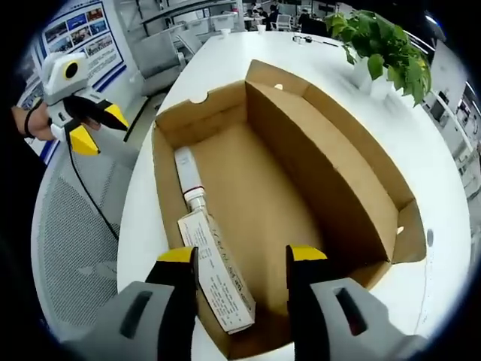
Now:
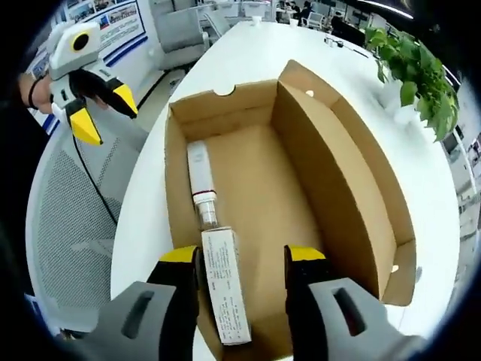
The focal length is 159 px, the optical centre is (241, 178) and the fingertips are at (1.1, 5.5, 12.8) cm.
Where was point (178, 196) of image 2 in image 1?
[170, 197]
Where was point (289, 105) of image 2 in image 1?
[260, 101]
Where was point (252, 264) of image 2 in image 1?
[247, 252]
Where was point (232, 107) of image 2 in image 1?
[209, 111]
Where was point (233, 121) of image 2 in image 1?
[213, 125]
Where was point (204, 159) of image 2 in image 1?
[190, 161]
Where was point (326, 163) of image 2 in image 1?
[307, 148]
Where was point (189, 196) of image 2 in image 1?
[181, 196]
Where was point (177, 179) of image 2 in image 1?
[167, 182]
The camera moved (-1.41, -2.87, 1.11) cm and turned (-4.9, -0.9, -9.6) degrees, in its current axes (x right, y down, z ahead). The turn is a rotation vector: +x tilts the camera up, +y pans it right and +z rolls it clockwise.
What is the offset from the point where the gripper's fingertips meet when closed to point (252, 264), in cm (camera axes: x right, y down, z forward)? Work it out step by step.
Same point in image 1: (247, 252)
Lens distortion: too large to triangulate
Depth by eye ≈ 17.0 cm
Right of the camera ≈ 1.3 cm
Down from the camera ≈ 10.4 cm
From the fingertips = (right, down, depth) - fingertips = (1.3, 10.4, 17.0) - (1.1, 5.5, 12.8) = (0.2, 4.9, 4.2) cm
Between the fingers? no
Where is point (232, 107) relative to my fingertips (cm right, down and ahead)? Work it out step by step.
Same point in image 1: (209, 111)
Lens distortion: small
Without the rotation = (209, 111) rotated by (4.9, 0.9, 9.6) degrees = (224, 90)
Disparity in y = 90 - 107 = -17 px
Pixels from centre = 90 - 178 = -88 px
Depth = (focal length · move down - pixels from centre · move ahead) / disparity = (159 · (-2.87) - (-88) · 1.11) / (-17) = (-456.33 - (-97.68)) / (-17) = -358.65 / (-17) = 21.1 cm
Right of the camera ≈ -1.2 cm
Down from the camera ≈ -10.1 cm
From the fingertips = (right, down, depth) - fingertips = (-1.2, -10.1, 21.1) - (1.1, 5.5, 12.8) = (-2.3, -15.6, 8.3) cm
Between the fingers? no
